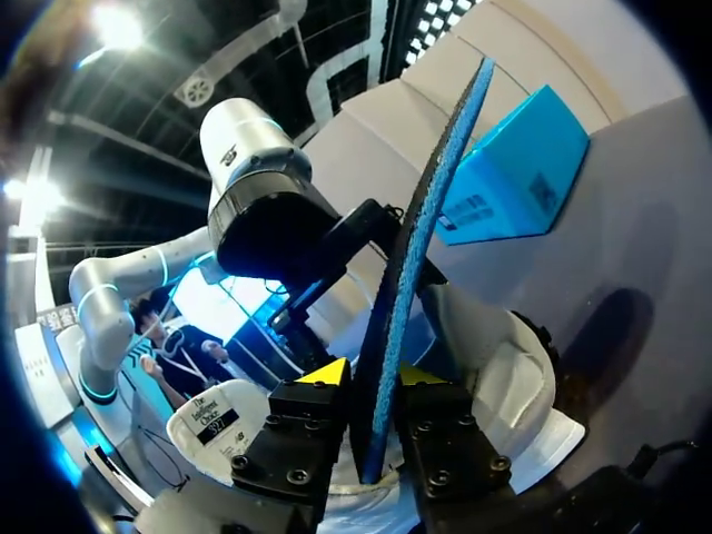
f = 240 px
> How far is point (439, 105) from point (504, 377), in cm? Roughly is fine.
241 cm
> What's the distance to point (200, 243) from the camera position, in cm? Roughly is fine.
50 cm
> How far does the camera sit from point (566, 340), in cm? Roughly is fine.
13 cm
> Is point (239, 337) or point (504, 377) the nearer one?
point (504, 377)
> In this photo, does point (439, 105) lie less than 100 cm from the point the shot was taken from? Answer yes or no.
no
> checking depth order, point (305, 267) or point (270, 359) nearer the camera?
point (305, 267)
